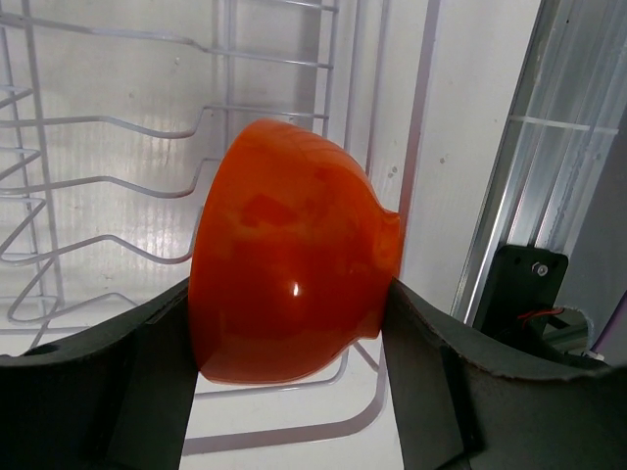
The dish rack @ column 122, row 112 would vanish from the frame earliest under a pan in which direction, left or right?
right
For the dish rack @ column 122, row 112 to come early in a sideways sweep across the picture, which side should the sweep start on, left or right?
left
